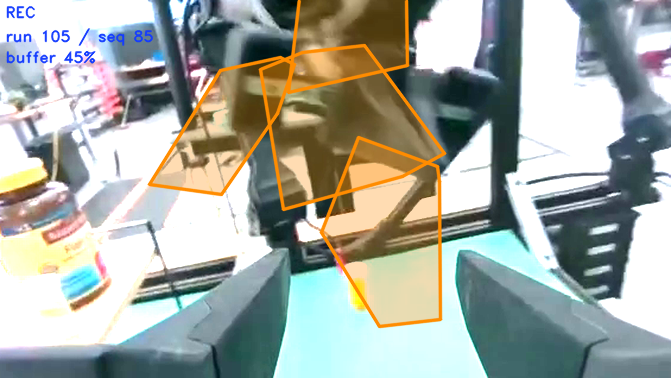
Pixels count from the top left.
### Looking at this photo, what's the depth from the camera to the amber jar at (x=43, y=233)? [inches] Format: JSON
{"value_in": 12.9}

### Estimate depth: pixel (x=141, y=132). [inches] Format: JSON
{"value_in": 170.4}

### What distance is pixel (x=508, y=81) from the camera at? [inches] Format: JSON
{"value_in": 21.1}

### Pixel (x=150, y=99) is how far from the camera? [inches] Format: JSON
{"value_in": 170.0}

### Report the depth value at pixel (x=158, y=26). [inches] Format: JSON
{"value_in": 37.4}

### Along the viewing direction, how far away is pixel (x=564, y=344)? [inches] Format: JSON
{"value_in": 2.4}

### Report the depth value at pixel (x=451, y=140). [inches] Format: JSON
{"value_in": 11.2}

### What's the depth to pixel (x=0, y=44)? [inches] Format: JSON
{"value_in": 140.9}

